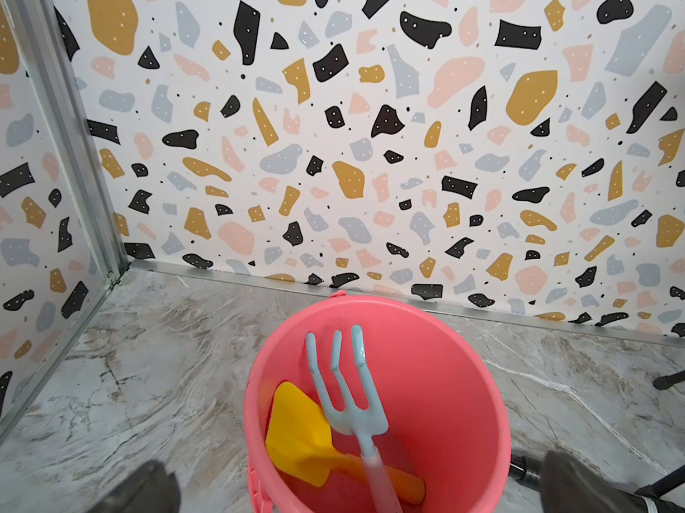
**Question:** State the lateral offset of the pink bucket seen at (445,438) with respect to the gripper tips.
**Answer:** Right 8.6 cm

**Question:** How far do I need to slide sideways to line up with the yellow shovel seen at (304,455)?
**Answer:** Left 5.0 cm

**Question:** Should the jaws be shifted right to match up with the yellow handle seen at (408,485)? Yes or no?
**Answer:** Yes

**Question:** In the wrist camera, up or down from the end effector centerline, how far is the yellow handle seen at (408,485)?
**Answer:** Down 28.0 cm

**Question:** How far away along the pointing direction is the yellow shovel seen at (304,455) from the gripper fingertips?
**Answer:** 17.2 cm

**Question:** In gripper-forward terms, how far away is the yellow handle seen at (408,485) from the tips?
**Answer:** 18.8 cm

**Question:** What's the approach-axis offset to the pink bucket seen at (445,438) from the fingertips?
**Answer:** 19.7 cm

